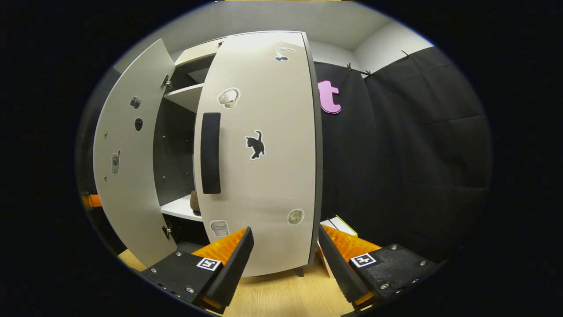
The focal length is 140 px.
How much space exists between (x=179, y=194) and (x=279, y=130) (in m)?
0.515

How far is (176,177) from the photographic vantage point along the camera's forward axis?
45.0cm

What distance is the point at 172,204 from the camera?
373mm

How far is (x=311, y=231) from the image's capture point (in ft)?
1.015

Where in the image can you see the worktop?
(286,295)

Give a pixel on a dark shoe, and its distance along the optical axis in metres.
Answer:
(195,202), 0.326 metres

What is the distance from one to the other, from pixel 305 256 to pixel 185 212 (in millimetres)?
387

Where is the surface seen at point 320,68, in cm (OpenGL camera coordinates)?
(28.4, 78.0, -79.1)

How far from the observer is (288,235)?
11.45 inches

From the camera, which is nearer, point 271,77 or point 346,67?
point 271,77

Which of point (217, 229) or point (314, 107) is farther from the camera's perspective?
point (314, 107)

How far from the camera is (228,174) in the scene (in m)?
0.252

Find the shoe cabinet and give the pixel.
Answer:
[184,94]

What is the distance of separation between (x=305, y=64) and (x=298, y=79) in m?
0.075

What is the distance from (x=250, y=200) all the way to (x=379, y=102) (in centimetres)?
112.2

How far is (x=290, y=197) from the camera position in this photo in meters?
0.288

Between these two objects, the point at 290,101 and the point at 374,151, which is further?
the point at 374,151

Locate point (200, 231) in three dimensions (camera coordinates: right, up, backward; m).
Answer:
(-0.378, -0.362, -0.493)

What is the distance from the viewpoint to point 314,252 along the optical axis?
1.051ft

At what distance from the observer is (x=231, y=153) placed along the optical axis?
0.252 meters
